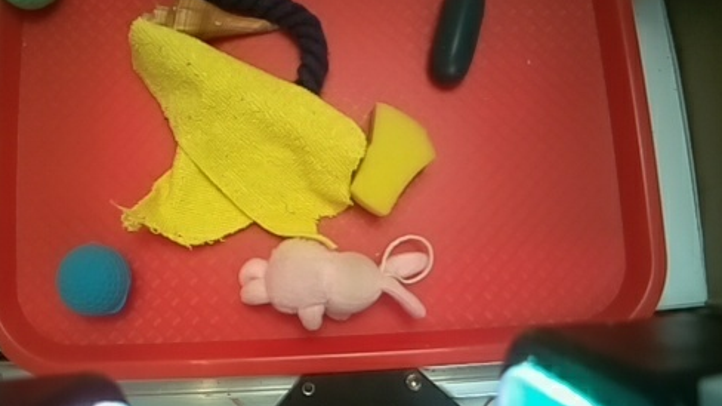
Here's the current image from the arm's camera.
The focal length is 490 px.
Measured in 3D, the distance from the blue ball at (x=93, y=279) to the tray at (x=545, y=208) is 10.3 inches.
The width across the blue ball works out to 1.5 inches.
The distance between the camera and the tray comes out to 11.5 inches.
